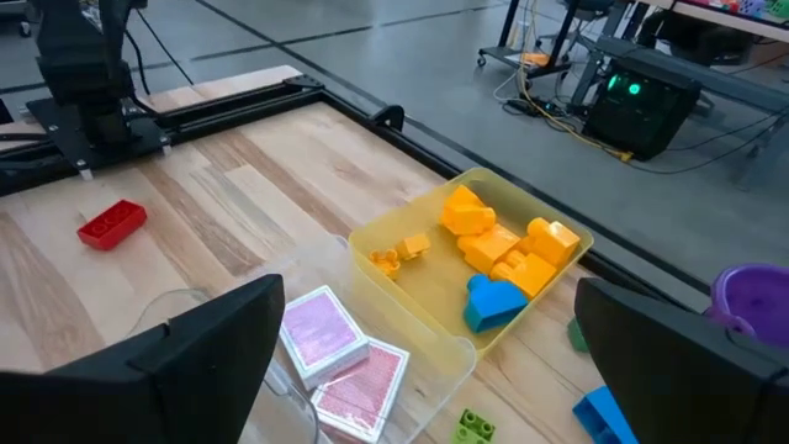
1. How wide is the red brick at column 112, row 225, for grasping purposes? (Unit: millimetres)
41 millimeters.
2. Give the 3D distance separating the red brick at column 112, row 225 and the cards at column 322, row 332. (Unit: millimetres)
291 millimeters.
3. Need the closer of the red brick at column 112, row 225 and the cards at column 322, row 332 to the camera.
The cards.
